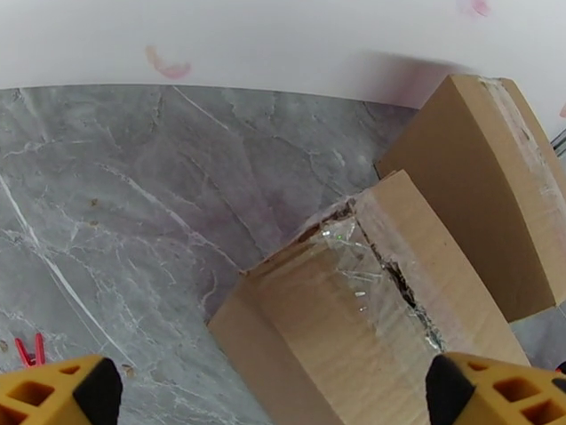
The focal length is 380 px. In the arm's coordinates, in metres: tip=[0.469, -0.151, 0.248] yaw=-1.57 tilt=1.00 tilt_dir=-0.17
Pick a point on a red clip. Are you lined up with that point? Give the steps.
Red clip: at (40, 348)
Spot straight below the gripper: (208, 379)
Error right in the image ≈ -0.155 m
Error up in the image ≈ 0.005 m
Image right, in the arm's axes = (cos(yaw), sin(yaw)) = (cos(-1.57), sin(-1.57)) = (0.001, -1.000)
Image up, in the arm's axes = (-sin(yaw), cos(yaw)) = (1.000, 0.001)
Move = error right · image right + error up · image up = -0.155 · (0.001, -1.000) + 0.005 · (1.000, 0.001) = (0.005, 0.155) m
New position = tip + move = (0.469, -0.151) + (0.005, 0.155) = (0.474, 0.004) m
Distance to move = √(0.005² + 0.155²) = 0.155 m
Lined up (within 0.02 m)? 0.155 ≥ 0.02, so no
